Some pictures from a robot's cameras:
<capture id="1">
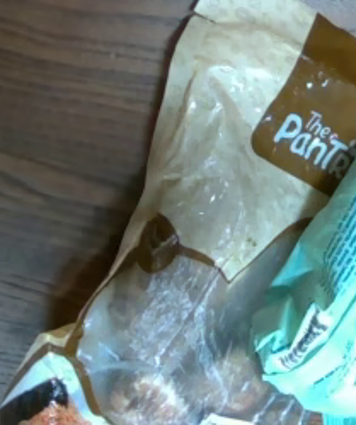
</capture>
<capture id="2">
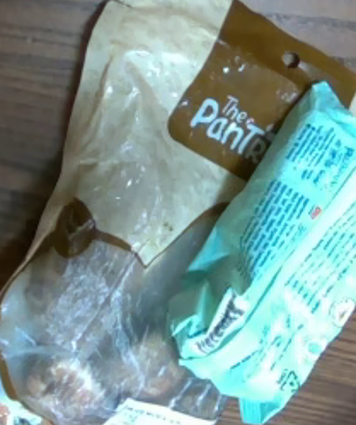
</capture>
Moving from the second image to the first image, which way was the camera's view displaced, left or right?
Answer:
Left.
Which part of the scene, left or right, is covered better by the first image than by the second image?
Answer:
Left.
